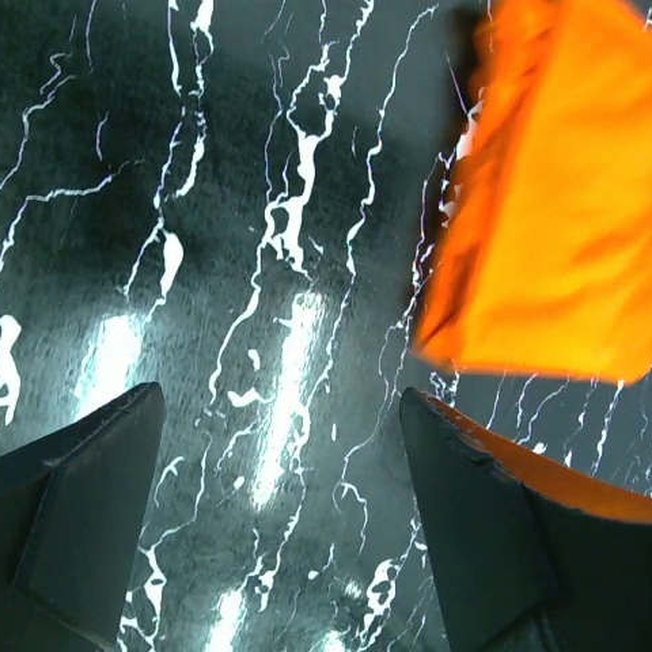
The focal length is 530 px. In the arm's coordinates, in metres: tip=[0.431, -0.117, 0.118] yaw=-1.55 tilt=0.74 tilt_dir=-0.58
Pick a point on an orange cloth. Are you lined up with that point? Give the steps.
Orange cloth: pixel (563, 265)
Going straight down, the gripper lands at: (177, 317)
Offset right in the picture ≈ 0.221 m
Offset up in the picture ≈ 0.015 m
Picture right, in the arm's axes = (cos(yaw), sin(yaw)) = (cos(-1.55), sin(-1.55)) = (0.021, -1.000)
Picture up, in the arm's axes = (-sin(yaw), cos(yaw)) = (1.000, 0.021)
Move = offset right × picture right + offset up × picture up = 0.221 × (0.021, -1.000) + 0.015 × (1.000, 0.021) = (0.020, -0.221) m
Target = tip + move = (0.431, -0.117) + (0.020, -0.221) = (0.451, -0.338) m
Length of the move = √(0.020² + (-0.221)²) = 0.222 m
Lined up (within 0.02 m)? 0.222 ≥ 0.02, so no
